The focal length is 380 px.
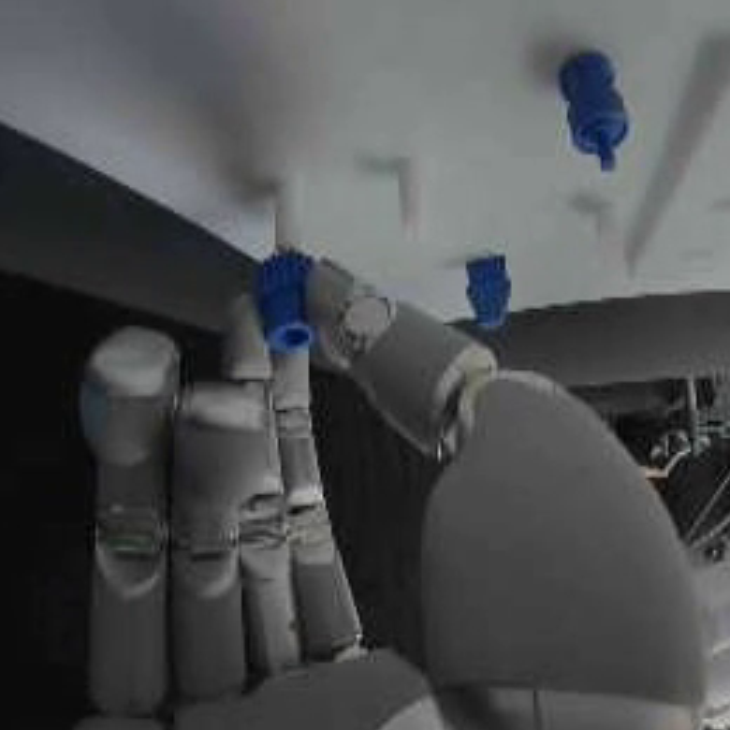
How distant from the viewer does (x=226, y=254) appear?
16.8 centimetres

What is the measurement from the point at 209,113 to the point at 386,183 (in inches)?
2.30

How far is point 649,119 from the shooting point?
8.2 cm

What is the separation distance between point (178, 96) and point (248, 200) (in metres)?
0.046

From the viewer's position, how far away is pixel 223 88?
0.262ft

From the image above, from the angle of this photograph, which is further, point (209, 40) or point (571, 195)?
point (571, 195)

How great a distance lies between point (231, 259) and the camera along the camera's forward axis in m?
0.175

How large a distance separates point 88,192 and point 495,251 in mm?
165

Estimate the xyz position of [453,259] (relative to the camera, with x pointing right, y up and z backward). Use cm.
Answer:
(4.1, 4.0, -17.4)

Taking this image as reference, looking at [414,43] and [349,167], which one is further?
[349,167]

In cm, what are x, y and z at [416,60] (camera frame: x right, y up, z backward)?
(1.2, 5.7, -7.8)

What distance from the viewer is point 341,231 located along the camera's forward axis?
0.486 feet

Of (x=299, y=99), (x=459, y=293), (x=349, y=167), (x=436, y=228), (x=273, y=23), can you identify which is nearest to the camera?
(x=273, y=23)

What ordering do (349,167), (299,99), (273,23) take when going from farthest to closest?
1. (349,167)
2. (299,99)
3. (273,23)

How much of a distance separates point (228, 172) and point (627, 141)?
0.395 feet

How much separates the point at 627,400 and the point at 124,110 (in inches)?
56.74

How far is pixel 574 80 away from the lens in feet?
0.236

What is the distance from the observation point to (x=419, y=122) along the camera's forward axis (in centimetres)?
9.6

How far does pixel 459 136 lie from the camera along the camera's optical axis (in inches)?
3.97

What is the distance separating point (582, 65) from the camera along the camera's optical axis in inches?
2.77

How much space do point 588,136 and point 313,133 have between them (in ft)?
0.228

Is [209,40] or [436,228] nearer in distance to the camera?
[209,40]

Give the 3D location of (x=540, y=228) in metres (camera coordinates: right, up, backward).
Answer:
(0.072, 0.047, -0.145)
